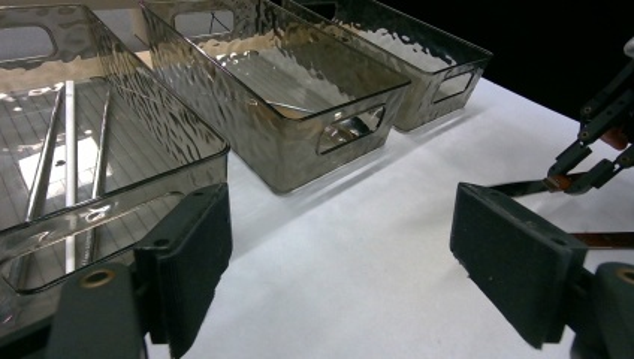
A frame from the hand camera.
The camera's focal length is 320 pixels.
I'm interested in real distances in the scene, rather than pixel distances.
distance from the spot at pixel x=353, y=114 to the spot at pixel x=129, y=139 is roughly 0.202 m
The camera is separated from the spot at pixel x=452, y=317 by 0.218 m.
The picture puts the spot at pixel x=29, y=130 at a depth of 0.278 m.
The depth of the spot at pixel x=362, y=181 is 0.306 m.
The estimated depth of the spot at pixel x=444, y=196 from the camera is 0.310 m.
Between the spot at pixel x=362, y=181 and the spot at pixel x=444, y=196, the distance is 0.081 m.
From the lens, the spot at pixel x=353, y=114 is about 0.267 m away.
From where the picture was taken, the spot at pixel x=402, y=223 is about 0.276 m away.
